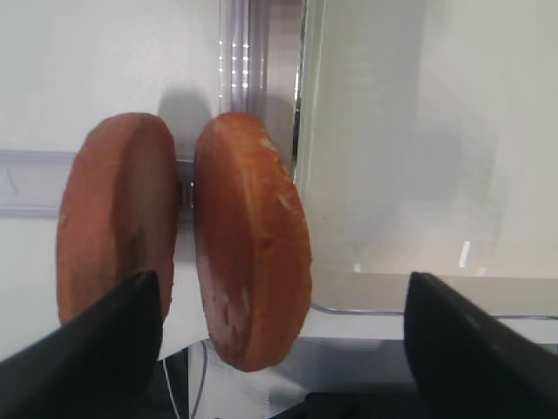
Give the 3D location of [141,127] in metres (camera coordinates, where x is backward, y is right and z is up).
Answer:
(-0.148, -0.048, 0.021)

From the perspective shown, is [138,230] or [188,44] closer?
[138,230]

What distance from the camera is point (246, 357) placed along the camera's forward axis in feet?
0.47

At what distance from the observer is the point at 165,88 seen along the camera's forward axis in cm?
20.0

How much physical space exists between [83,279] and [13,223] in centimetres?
12.8

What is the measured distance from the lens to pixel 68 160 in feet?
0.69

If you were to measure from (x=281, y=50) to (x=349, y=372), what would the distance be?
0.45 metres

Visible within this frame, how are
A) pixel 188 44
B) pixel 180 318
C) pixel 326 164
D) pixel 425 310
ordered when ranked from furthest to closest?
pixel 180 318 > pixel 326 164 > pixel 188 44 > pixel 425 310

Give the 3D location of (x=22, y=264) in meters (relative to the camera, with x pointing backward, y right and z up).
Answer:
(-0.227, -0.136, -0.039)

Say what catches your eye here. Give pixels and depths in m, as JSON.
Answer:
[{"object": "white tray", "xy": [391, 131], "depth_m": 0.211}]

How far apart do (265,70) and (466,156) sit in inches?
4.30

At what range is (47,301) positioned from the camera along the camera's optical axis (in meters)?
0.24

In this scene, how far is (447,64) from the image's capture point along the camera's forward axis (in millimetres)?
200

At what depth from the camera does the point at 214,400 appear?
1.802ft

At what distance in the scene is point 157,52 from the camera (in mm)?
195

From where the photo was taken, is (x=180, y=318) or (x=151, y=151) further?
(x=180, y=318)

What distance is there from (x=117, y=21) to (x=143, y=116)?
64mm

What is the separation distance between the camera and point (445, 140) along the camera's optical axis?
8.39 inches
